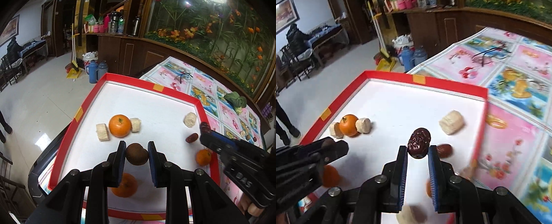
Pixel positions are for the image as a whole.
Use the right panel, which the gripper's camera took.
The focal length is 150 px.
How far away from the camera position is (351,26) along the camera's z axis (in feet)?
9.79

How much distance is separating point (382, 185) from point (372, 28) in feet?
13.78

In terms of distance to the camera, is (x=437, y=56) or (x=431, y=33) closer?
(x=437, y=56)

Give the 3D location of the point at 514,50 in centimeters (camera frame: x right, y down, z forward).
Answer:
(28.9, -17.9, 34.1)

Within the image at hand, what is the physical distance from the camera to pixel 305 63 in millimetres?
2680

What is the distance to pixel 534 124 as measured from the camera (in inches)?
7.23

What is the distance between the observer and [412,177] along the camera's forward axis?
0.557 feet

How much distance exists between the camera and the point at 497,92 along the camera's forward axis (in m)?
0.25

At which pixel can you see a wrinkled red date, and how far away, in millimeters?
(418, 142), 119 millimeters

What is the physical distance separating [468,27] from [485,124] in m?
1.28

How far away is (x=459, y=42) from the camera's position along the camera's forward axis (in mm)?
400

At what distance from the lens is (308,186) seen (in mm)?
80

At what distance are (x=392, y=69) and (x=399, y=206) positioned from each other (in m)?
2.01

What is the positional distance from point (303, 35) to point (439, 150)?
12.332ft

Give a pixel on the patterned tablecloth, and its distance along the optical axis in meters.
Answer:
(541,127), 0.176 meters

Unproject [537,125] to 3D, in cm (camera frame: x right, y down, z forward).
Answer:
(19.4, 2.1, 18.1)

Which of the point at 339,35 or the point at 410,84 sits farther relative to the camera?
the point at 339,35

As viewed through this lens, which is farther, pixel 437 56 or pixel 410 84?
pixel 437 56

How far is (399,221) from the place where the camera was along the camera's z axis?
12.2cm
